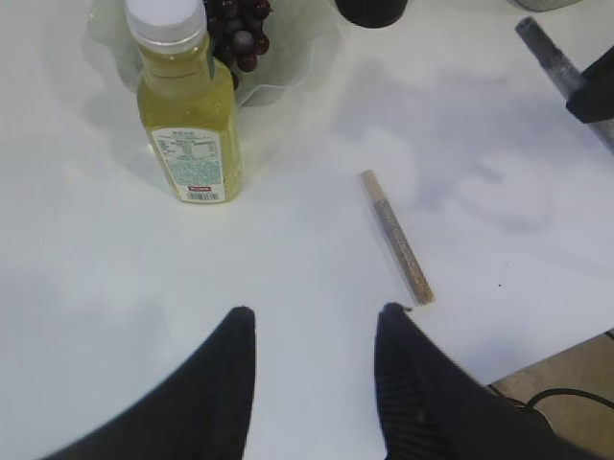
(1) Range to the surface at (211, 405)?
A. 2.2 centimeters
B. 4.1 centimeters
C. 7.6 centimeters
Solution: C
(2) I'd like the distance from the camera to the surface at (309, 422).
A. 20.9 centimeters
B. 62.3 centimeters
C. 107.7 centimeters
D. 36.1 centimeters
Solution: D
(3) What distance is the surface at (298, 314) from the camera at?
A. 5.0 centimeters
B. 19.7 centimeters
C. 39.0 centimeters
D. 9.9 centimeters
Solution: C
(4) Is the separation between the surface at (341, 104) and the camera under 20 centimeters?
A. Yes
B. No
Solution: B
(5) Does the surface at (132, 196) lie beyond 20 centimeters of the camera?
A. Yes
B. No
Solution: A
